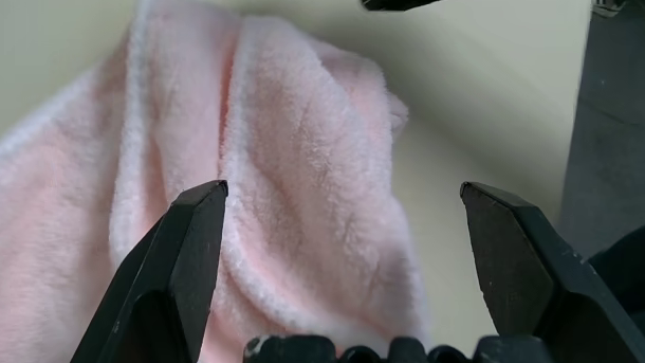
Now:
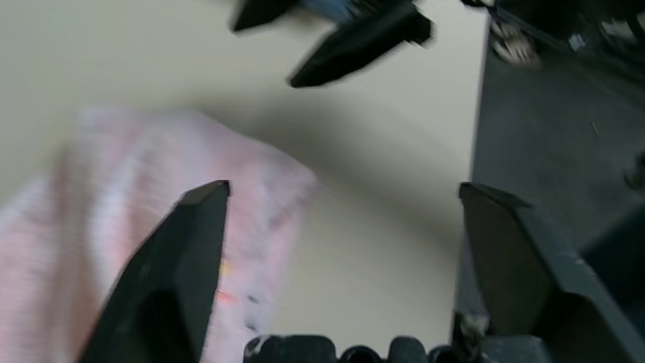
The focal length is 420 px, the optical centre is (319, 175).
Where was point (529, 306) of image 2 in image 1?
on the gripper
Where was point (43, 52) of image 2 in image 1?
out of view
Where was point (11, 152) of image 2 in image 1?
[43, 50]
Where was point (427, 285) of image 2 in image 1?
hidden
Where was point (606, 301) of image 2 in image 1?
on the gripper
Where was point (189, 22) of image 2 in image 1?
out of view
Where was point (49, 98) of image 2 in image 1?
out of view
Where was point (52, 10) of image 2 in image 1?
out of view
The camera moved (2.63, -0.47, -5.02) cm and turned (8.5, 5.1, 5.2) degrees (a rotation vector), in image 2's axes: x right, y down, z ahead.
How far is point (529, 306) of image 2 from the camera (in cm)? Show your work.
Match in image 1: it moves with the camera, so can't triangulate
Depth ≈ 8.7 cm
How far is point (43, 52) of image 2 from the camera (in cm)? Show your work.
Match in image 1: out of view, so can't triangulate
Depth ≈ 29.5 cm
